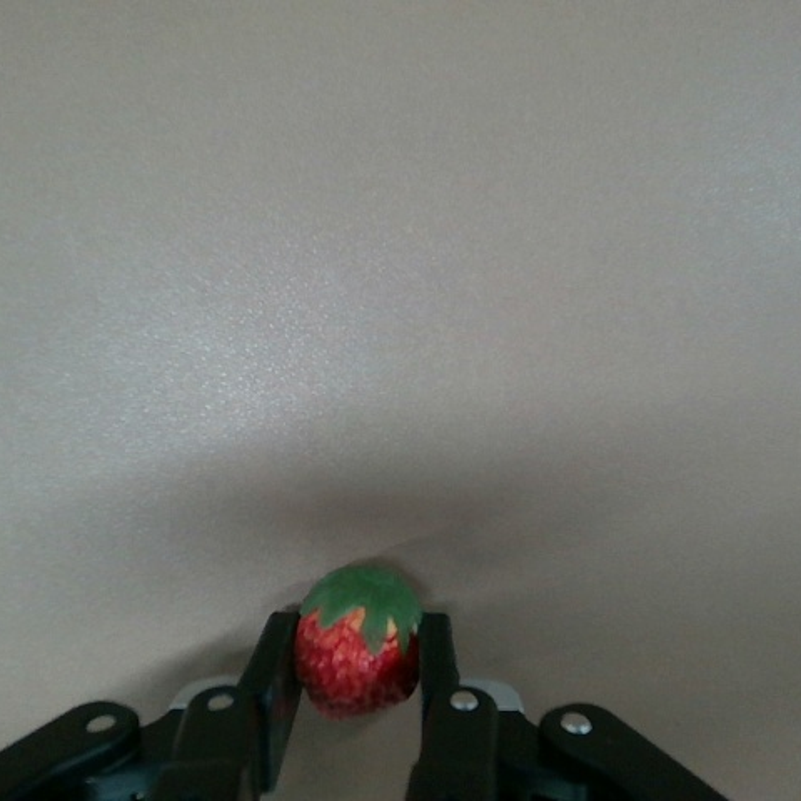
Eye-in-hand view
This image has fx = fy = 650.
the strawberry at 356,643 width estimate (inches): 1.0
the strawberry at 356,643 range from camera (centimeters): 13.7
